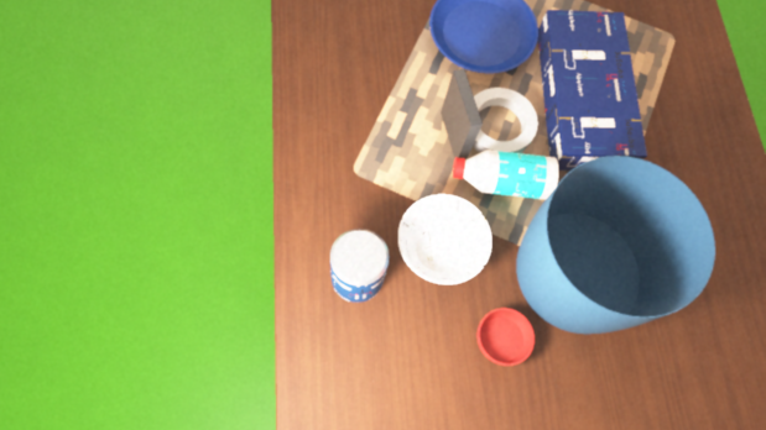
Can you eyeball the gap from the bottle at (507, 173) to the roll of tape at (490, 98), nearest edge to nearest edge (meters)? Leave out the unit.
0.007
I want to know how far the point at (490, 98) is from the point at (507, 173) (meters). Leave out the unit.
0.148
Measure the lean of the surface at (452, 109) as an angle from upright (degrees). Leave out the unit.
0
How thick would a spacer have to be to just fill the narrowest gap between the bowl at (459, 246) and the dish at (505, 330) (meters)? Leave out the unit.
0.056
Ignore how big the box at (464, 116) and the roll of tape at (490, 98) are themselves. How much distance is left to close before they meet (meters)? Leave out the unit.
0.010
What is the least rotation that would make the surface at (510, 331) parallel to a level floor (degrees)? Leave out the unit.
0
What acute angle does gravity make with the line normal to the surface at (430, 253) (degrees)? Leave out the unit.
0
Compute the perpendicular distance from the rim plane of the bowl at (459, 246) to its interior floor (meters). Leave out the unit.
0.053
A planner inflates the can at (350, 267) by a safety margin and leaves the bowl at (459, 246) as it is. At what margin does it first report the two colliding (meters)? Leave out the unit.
0.024
